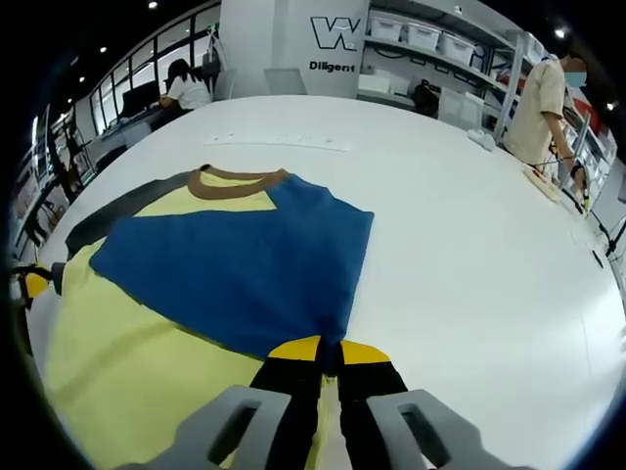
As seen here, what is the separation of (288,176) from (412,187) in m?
0.158

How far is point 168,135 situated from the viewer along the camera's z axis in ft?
1.351

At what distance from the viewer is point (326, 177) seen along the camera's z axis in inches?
9.58

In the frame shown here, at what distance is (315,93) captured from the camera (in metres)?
1.938

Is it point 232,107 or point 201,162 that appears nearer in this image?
point 201,162

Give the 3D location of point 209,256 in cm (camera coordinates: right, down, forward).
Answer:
(-9.3, 0.8, 14.9)

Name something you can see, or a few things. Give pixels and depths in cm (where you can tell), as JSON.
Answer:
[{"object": "brown collar", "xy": [236, 179], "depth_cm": 22.5}, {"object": "person", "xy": [542, 103]}, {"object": "blue sleeve", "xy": [236, 264], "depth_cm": 14.6}, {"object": "wide white table", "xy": [469, 264], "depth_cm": 16.7}, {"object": "faint pale strip", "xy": [280, 140], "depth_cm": 32.4}]

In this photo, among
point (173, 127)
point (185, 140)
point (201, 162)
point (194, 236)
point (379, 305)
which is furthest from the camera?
point (173, 127)

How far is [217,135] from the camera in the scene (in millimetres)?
356

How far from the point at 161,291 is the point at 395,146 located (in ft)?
1.341

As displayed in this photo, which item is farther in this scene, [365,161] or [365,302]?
[365,161]

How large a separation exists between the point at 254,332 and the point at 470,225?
25.3 cm

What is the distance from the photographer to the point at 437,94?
4.357 ft

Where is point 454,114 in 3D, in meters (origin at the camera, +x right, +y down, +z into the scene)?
(1.062, -1.080, 1.189)

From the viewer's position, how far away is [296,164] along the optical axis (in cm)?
26.2

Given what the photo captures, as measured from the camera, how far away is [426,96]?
1342 mm

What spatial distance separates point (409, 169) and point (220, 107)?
2.563ft

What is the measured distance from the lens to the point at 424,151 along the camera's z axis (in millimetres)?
350
